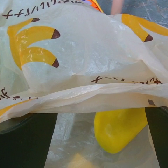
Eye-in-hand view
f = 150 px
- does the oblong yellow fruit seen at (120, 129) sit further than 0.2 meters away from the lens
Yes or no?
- No
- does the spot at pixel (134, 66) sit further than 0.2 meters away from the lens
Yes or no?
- No
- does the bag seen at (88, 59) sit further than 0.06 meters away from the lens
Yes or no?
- Yes
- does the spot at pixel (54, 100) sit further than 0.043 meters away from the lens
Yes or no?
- Yes
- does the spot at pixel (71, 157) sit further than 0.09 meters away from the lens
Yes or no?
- Yes
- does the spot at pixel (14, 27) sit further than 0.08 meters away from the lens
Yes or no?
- Yes
